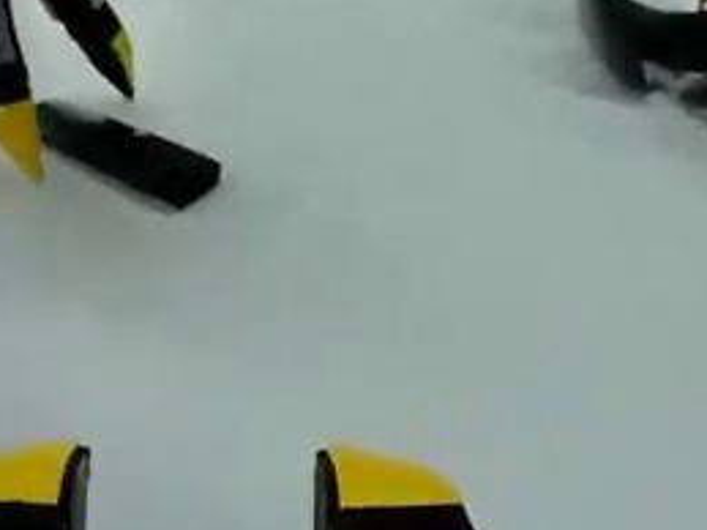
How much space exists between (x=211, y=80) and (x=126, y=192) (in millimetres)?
135

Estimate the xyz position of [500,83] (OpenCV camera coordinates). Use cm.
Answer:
(11.3, -12.6, 40.0)

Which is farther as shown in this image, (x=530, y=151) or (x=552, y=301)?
(x=530, y=151)

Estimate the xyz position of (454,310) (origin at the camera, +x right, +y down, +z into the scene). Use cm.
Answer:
(4.4, 2.0, 24.4)

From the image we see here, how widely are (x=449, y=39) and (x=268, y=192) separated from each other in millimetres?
255

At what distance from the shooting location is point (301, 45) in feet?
1.415

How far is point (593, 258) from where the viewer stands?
272 mm

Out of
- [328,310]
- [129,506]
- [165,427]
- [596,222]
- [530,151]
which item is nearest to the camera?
[129,506]

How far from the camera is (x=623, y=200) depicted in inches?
12.09

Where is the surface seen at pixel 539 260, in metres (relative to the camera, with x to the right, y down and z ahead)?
(0.090, 0.001, 0.269)

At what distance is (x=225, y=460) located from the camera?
0.186 meters

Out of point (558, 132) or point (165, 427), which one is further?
point (558, 132)

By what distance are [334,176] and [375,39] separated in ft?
0.645

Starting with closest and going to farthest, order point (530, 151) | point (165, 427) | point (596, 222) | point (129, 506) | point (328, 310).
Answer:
1. point (129, 506)
2. point (165, 427)
3. point (328, 310)
4. point (596, 222)
5. point (530, 151)

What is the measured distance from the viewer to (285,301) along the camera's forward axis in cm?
24.1

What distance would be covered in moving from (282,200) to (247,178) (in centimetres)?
2.7

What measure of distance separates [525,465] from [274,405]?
0.094 metres

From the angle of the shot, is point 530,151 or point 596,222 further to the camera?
point 530,151

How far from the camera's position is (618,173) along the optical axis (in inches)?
12.85

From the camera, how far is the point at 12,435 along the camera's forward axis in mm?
178

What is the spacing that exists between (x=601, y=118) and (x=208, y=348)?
310 millimetres

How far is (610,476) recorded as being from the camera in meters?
0.190

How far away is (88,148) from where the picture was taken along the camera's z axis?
293 mm
